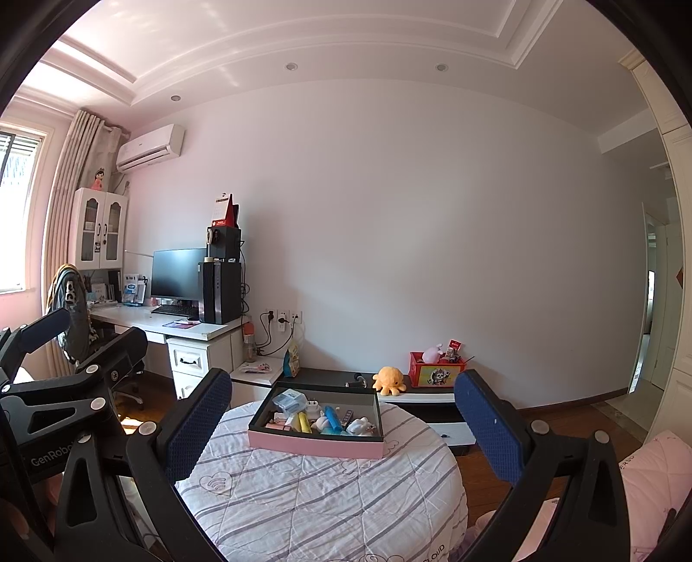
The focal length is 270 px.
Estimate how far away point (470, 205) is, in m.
1.585
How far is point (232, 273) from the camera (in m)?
1.562
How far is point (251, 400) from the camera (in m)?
1.417
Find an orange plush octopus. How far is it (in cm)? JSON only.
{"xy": [388, 379], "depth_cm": 142.4}
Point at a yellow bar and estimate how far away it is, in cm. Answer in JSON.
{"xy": [304, 423], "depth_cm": 54.5}
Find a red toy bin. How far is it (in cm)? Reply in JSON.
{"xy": [435, 372], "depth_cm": 147.9}
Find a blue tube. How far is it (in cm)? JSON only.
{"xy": [332, 418], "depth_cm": 54.6}
